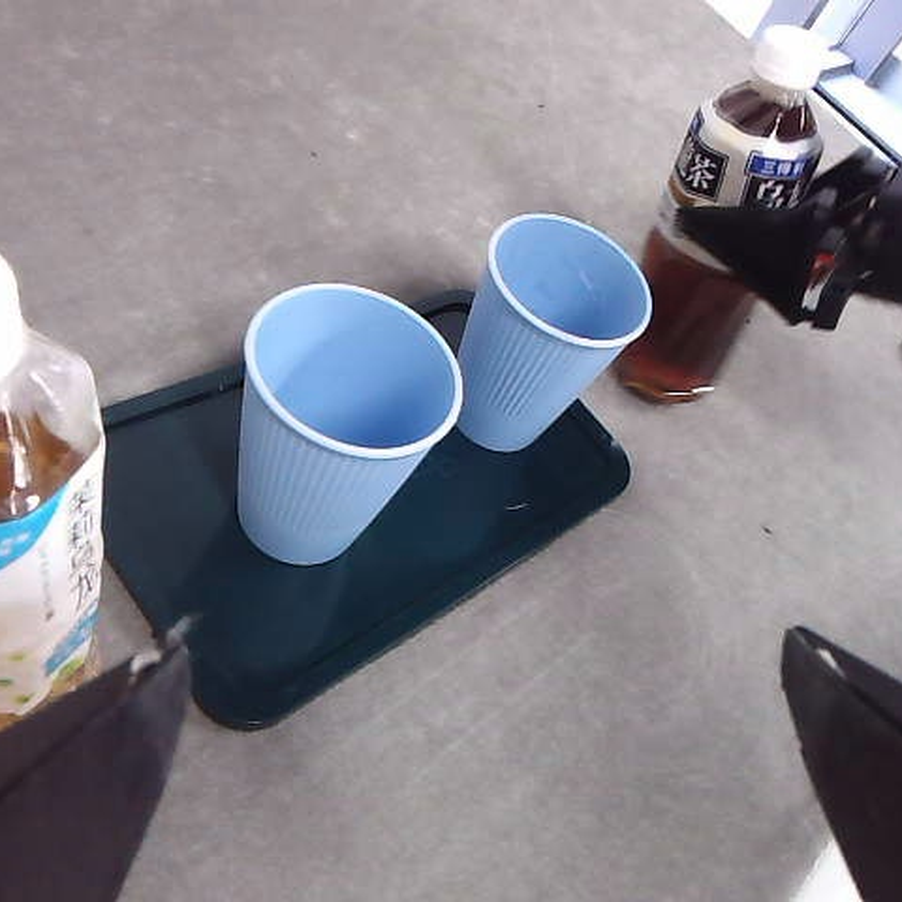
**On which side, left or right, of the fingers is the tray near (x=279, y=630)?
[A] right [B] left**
[B]

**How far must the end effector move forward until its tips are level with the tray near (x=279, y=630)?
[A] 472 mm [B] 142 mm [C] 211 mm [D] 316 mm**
[C]

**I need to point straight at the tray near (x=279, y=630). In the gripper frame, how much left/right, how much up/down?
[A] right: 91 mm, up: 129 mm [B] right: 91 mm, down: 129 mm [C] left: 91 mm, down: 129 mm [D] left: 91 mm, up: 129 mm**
[C]

